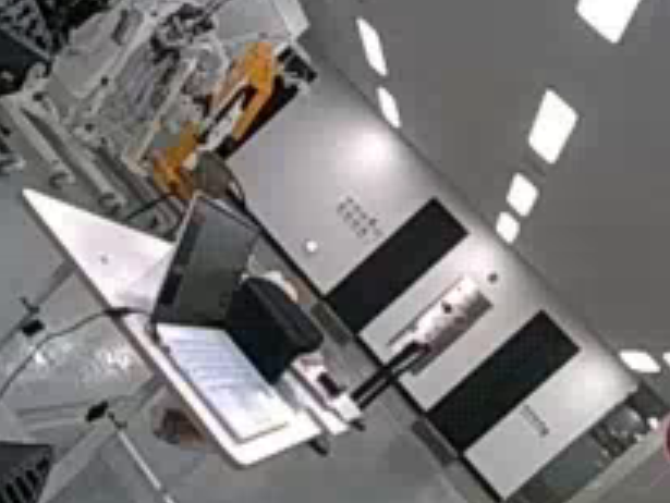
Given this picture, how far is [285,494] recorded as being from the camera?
355.8 cm

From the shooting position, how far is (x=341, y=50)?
26.222ft

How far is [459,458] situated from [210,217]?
8172 millimetres

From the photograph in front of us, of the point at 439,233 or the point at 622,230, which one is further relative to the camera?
the point at 439,233

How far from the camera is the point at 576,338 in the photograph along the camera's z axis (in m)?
8.814

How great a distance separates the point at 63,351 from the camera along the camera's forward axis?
260.5cm

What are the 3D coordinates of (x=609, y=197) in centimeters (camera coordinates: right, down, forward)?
(203.0, -40.1, 534.3)

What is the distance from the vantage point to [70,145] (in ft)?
14.922

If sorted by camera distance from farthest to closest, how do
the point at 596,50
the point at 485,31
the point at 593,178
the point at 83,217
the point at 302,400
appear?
the point at 593,178, the point at 485,31, the point at 596,50, the point at 302,400, the point at 83,217

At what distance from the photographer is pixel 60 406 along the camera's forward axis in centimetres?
226.6

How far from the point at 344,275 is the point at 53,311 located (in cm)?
589.2

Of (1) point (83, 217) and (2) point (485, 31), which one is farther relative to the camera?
(2) point (485, 31)

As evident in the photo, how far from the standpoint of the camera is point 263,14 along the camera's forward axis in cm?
678.3

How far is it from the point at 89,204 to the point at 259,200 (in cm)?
424.0

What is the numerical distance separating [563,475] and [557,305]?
210.7cm

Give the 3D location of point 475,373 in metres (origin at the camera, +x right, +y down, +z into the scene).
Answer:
(1.710, 1.508, 8.802)

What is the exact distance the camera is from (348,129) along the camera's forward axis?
8.372 meters

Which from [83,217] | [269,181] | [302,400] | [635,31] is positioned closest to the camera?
[83,217]

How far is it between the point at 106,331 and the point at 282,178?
5462 millimetres

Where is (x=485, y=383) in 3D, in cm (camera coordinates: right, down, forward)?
(183.5, 163.3, 882.4)

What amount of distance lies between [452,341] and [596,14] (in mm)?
5701

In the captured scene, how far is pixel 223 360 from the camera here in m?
1.321

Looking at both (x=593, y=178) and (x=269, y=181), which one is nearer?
(x=593, y=178)
